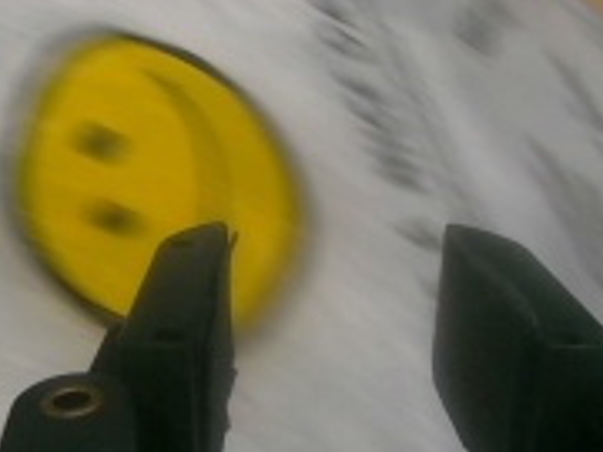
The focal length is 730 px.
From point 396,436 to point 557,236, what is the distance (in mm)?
103

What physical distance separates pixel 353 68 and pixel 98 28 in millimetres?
98

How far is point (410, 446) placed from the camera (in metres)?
0.20

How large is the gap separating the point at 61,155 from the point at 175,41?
7.1cm

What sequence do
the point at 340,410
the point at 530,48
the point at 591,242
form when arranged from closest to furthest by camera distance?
the point at 340,410
the point at 591,242
the point at 530,48

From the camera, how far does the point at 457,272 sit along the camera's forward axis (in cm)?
9.6

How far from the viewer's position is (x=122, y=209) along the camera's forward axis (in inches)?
8.93

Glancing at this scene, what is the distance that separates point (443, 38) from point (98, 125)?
14.9 cm

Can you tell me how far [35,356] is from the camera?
19.1cm

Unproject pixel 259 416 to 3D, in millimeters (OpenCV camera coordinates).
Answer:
(-11, 51, 193)

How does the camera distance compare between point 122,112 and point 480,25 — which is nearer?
point 122,112

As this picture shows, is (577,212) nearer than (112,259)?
No

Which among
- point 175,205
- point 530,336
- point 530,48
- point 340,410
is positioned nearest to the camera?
point 530,336

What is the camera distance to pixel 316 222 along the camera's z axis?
240 millimetres

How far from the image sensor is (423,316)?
22.5 centimetres

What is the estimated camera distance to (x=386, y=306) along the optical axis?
0.23 meters

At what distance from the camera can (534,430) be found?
76 mm

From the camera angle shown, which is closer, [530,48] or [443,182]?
[443,182]

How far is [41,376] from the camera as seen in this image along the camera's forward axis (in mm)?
188

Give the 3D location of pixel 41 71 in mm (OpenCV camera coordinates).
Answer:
(-93, -55, 259)

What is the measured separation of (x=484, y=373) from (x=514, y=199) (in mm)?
188

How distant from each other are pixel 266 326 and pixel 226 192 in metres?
0.05

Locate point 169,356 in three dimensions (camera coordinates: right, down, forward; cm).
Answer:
(-1.4, 1.3, 7.4)
